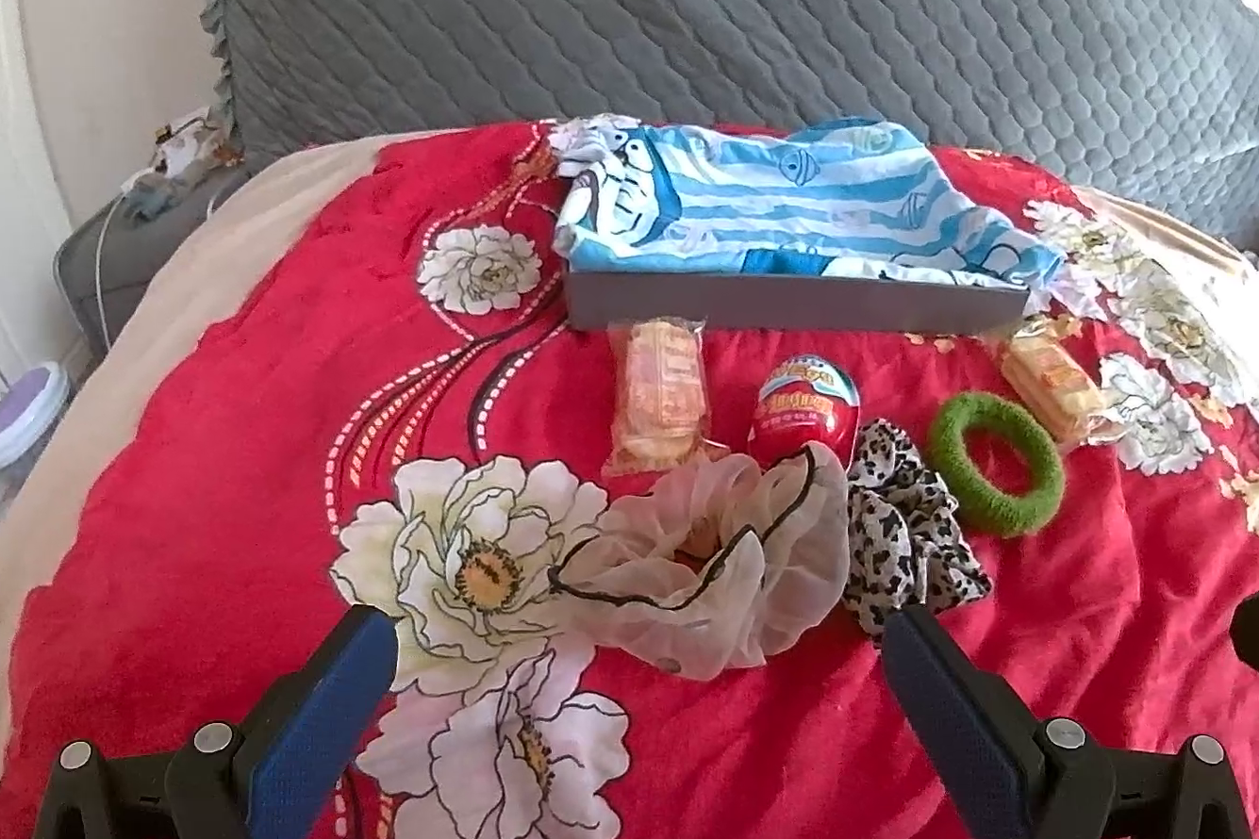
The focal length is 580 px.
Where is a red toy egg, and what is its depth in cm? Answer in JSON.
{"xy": [805, 404], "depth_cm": 24.3}
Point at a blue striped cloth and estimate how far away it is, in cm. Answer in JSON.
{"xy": [796, 202], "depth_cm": 44.7}
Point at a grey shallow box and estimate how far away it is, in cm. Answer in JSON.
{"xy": [796, 301], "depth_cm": 32.2}
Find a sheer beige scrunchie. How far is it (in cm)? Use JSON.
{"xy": [720, 560], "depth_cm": 17.8}
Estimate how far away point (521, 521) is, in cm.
24.9
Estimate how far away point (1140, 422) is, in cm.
27.0
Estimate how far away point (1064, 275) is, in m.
0.380
